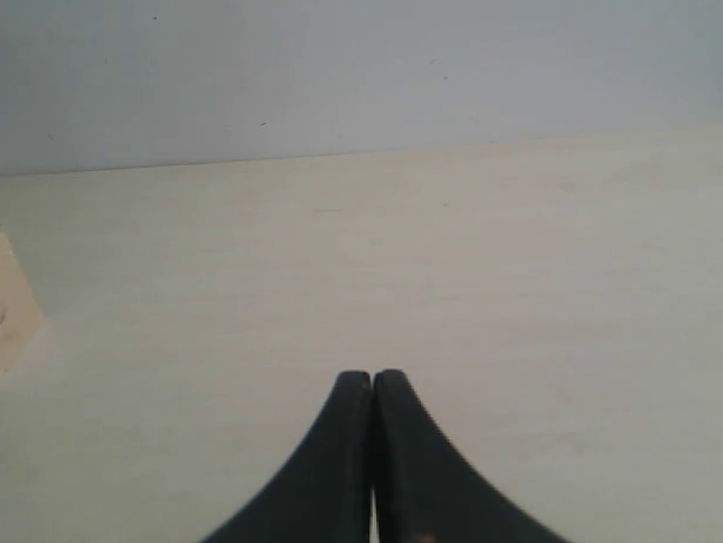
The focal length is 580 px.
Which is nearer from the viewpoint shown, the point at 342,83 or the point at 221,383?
the point at 221,383

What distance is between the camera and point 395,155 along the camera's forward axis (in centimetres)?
66.9

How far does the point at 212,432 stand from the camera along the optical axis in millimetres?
354

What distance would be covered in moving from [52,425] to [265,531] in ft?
1.173

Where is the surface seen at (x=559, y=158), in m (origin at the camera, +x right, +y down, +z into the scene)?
(0.214, -0.122, 0.626)

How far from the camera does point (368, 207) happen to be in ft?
1.870

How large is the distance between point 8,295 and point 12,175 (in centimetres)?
35.6

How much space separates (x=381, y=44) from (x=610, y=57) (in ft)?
0.797

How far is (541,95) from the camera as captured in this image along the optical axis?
637mm

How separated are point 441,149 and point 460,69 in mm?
93

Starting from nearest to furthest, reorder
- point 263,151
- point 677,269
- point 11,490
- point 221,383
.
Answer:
point 11,490 < point 221,383 < point 677,269 < point 263,151

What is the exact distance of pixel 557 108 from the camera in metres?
0.646

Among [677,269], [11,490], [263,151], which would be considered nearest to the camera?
[11,490]

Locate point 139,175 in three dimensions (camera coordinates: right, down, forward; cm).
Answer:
(-25.7, -11.2, 67.6)

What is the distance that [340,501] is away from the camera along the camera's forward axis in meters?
0.073

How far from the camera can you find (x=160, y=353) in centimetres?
41.6

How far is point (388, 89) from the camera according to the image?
2.087 feet

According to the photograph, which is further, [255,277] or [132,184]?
[132,184]

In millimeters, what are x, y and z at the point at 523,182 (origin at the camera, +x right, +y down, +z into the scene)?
(164, -91, 588)

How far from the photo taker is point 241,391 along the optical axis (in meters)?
0.379

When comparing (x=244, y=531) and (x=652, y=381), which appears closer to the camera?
(x=244, y=531)

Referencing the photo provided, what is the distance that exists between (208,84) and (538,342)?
17.84 inches

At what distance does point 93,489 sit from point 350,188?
0.375 meters
